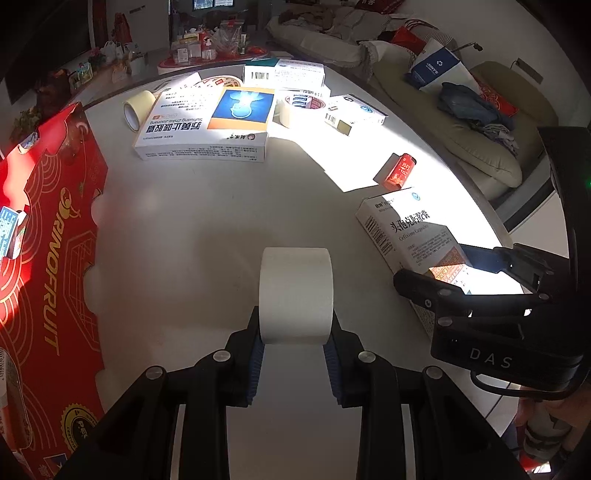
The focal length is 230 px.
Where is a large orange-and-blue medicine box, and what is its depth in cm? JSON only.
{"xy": [206, 125], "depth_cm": 16.3}
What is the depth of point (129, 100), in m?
0.161
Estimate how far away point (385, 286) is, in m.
0.154
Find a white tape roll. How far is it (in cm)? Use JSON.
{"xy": [295, 291], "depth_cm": 8.6}
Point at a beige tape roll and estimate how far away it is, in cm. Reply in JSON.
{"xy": [135, 107], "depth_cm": 16.7}
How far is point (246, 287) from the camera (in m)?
0.142
